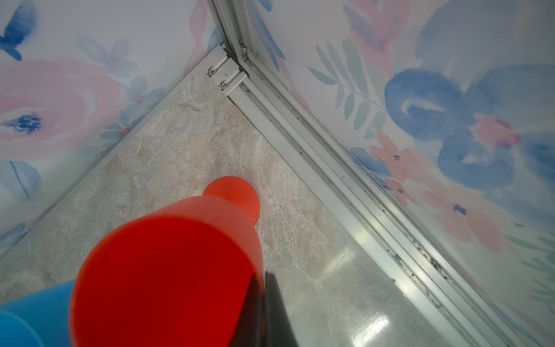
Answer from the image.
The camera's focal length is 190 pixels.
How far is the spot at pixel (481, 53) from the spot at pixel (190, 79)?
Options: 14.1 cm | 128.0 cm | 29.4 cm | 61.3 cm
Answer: 29.4 cm
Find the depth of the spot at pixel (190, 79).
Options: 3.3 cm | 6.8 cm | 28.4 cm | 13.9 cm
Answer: 28.4 cm
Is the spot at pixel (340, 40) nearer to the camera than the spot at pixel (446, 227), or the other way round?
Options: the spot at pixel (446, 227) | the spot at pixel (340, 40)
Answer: the spot at pixel (340, 40)
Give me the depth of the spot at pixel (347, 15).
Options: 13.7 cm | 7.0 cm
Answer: 13.7 cm
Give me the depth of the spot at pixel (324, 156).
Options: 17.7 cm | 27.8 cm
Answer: 27.8 cm
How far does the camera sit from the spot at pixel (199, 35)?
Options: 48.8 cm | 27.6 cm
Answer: 27.6 cm
